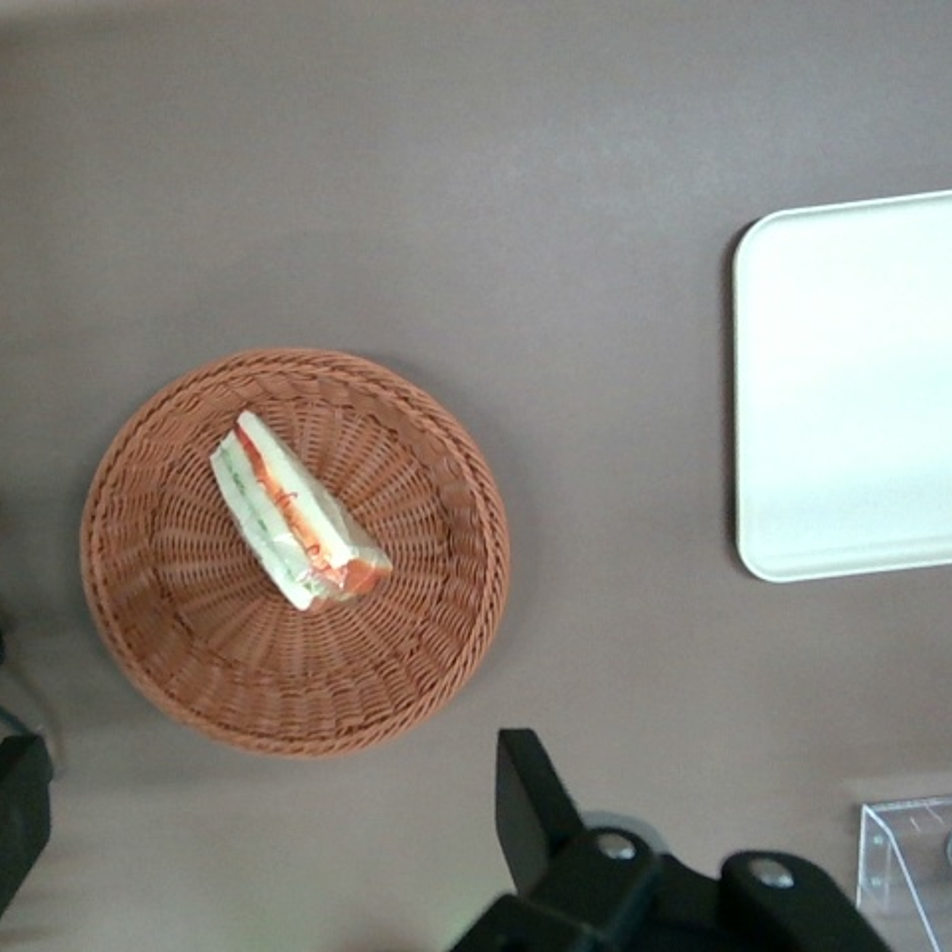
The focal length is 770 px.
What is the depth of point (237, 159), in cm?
51.5
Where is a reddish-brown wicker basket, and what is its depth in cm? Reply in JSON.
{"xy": [151, 635], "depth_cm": 55.8}
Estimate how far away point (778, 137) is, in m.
0.509
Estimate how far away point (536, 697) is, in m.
0.605
